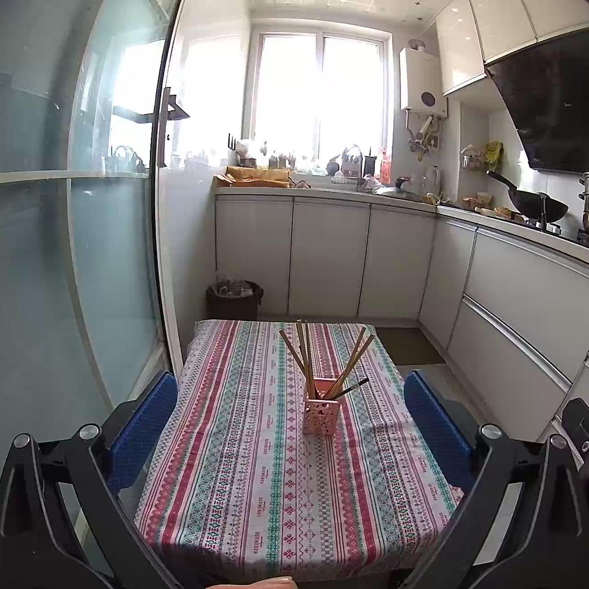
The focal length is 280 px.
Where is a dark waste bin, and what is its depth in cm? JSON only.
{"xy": [234, 300], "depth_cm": 126.2}
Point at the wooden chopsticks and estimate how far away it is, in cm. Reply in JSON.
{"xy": [304, 358], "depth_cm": 55.1}
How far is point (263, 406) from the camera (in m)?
0.607
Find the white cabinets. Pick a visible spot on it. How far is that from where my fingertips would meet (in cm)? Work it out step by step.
Where the fingertips would meet: at (291, 368), depth ~ 13.1 cm
White cabinets: at (329, 258), depth ~ 147.7 cm
Ahead = object depth - fingertip depth = 147.7 - 13.1 = 134.6 cm
Right of the fingertips ~ 19.7 cm
Down from the fingertips ~ -23.2 cm
Straight-line distance = sqrt(ahead**2 + right**2 + down**2) = sqrt(134.6**2 + 19.7**2 + (-23.2)**2) = 138.0 cm
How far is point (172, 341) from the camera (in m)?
0.627
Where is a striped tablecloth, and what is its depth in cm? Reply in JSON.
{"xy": [247, 476], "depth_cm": 42.3}
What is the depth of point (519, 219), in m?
0.975
